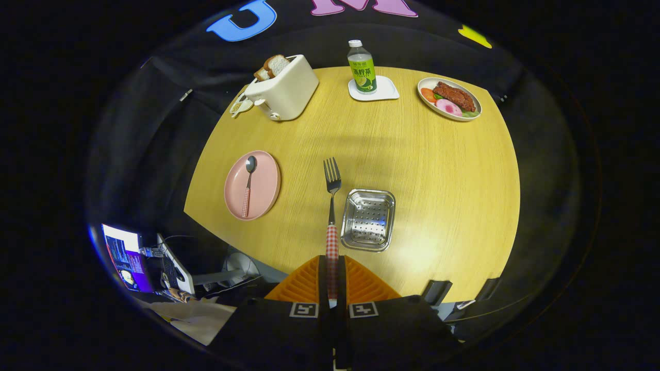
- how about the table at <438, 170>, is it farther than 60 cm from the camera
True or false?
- false
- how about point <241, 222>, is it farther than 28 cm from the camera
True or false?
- true
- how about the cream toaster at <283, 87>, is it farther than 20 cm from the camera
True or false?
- true
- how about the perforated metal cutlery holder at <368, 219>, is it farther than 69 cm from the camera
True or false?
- false
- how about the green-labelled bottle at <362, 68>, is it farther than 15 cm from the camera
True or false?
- true
